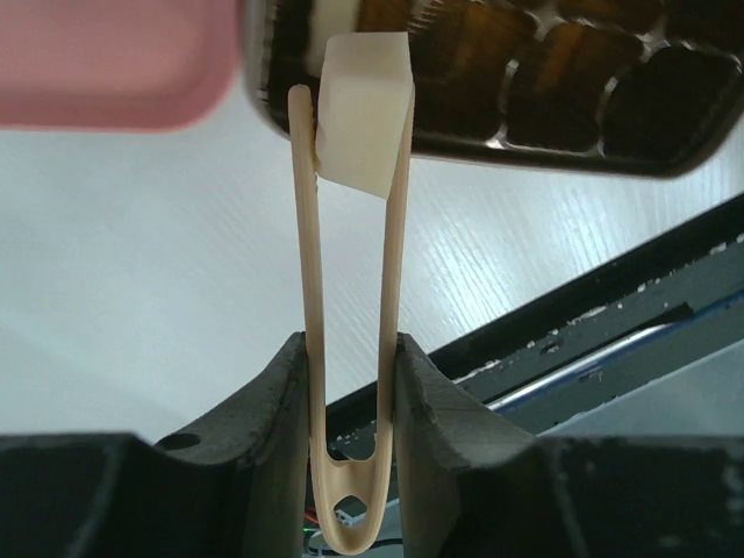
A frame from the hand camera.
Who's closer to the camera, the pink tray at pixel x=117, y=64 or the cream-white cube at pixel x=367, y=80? the cream-white cube
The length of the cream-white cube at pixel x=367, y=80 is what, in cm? 3.1 cm
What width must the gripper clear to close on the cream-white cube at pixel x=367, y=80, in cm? 1.7 cm
